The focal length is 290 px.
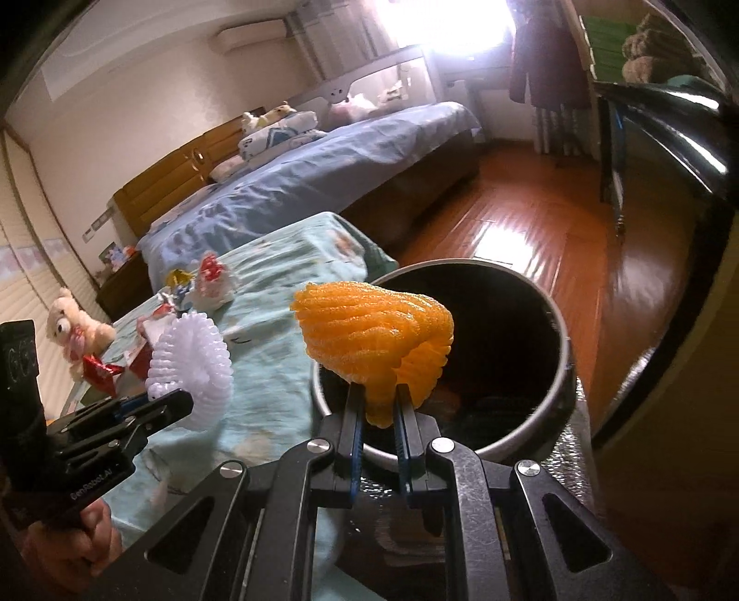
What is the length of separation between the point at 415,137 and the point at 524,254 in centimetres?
67.7

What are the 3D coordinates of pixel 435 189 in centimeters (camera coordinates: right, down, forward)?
(29.9, -63.9, 130.0)

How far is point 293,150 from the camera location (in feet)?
5.103

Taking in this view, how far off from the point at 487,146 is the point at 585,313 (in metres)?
2.050

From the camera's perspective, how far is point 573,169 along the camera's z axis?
1373 millimetres

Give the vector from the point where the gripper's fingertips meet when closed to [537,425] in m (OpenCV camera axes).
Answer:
(0.094, 0.027, 0.009)

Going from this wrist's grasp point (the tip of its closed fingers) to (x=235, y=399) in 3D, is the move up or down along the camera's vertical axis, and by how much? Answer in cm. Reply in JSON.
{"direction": "down", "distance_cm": 3.1}

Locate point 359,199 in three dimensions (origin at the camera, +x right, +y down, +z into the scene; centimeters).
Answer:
(-5.7, -41.0, 93.7)

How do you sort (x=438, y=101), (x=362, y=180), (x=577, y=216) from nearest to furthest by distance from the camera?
(x=362, y=180) < (x=577, y=216) < (x=438, y=101)

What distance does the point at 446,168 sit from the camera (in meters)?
1.316

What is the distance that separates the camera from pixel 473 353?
0.301 metres

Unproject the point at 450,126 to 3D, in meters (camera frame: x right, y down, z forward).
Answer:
(0.391, -0.998, 1.214)

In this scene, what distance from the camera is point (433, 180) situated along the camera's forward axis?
126.2 centimetres

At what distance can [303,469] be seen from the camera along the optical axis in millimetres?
67

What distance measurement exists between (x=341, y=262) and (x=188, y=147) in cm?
273.7

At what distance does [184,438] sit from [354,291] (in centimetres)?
20.3

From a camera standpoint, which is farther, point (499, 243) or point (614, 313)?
point (499, 243)

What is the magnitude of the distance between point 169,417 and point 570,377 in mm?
275

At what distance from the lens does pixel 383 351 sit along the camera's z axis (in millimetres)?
103

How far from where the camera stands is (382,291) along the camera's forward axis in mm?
133

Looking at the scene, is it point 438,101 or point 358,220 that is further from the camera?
point 438,101

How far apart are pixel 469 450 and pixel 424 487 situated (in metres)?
0.018

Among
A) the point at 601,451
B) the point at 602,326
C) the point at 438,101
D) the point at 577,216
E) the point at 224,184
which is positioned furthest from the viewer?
the point at 224,184

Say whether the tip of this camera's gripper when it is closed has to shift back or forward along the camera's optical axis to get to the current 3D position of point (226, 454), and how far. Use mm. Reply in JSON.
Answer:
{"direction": "forward", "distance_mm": 39}

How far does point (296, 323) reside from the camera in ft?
0.814

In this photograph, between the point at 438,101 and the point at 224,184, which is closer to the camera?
the point at 438,101

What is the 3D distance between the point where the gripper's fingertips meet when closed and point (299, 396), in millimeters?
92
